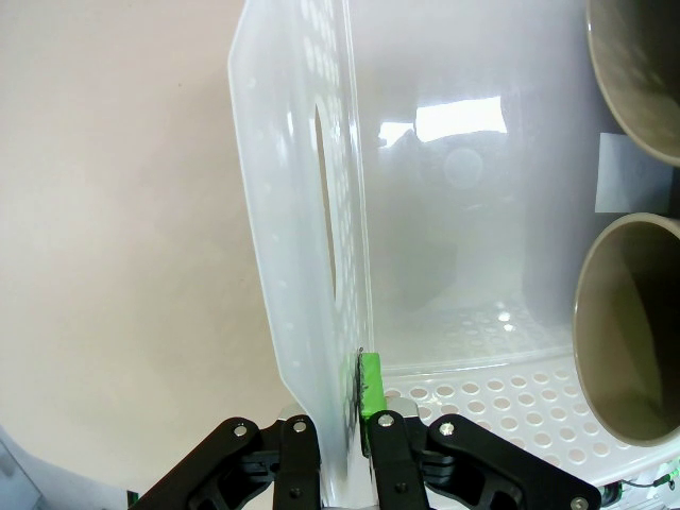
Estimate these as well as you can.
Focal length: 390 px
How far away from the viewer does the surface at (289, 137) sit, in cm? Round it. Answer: 7 cm
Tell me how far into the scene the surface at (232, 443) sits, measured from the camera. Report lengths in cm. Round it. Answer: 9 cm
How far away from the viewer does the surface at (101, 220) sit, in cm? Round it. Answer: 18 cm
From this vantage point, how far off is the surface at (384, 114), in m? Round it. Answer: 0.17 m
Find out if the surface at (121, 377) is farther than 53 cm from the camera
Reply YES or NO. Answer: NO
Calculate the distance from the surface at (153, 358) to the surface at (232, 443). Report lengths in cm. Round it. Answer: 14 cm
